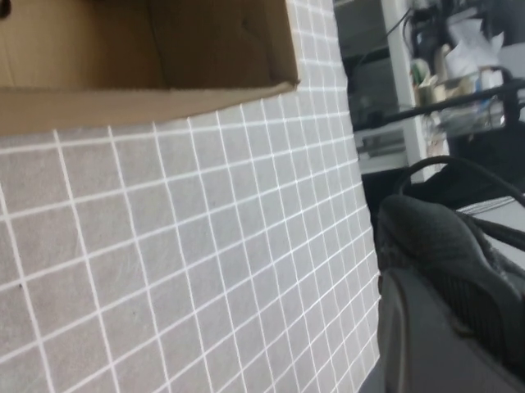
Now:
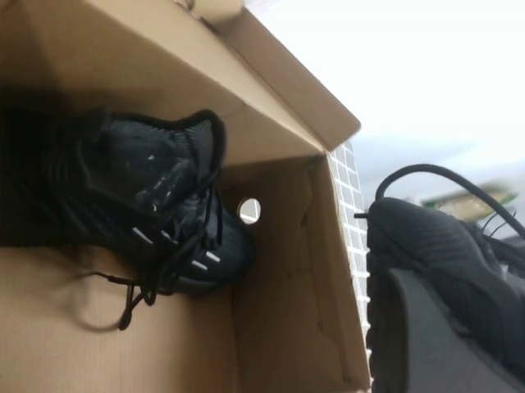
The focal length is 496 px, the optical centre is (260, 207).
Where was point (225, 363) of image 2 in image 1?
[146, 79]
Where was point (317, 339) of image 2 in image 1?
[241, 41]
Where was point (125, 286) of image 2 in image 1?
out of view
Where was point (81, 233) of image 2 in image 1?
out of view
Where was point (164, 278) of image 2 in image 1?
out of view
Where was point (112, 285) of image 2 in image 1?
out of view
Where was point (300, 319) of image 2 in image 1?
[223, 22]
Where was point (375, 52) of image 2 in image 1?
out of view
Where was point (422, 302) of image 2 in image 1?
on the gripper
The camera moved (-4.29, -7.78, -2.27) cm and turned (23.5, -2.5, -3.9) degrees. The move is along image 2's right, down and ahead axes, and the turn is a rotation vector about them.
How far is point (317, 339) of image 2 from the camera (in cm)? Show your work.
Same point in image 1: (241, 41)
Lens distortion: small
Without the rotation = (241, 41) rotated by (-23.5, 2.5, 3.9) degrees = (267, 250)
Disparity in y = 250 - 339 = -89 px
Pixels from centre = 250 - 207 = 43 px
Depth = (focal length × move down - pixels from centre × move ahead) / disparity = (496 × (-7.78) - 43 × (-2.27)) / (-89) = (-3858.88 - (-97.61)) / (-89) = -3761.27 / (-89) = 42.3 cm
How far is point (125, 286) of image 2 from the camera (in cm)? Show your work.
Same point in image 1: out of view, so can't triangulate
Estimated depth ≈ 37.5 cm
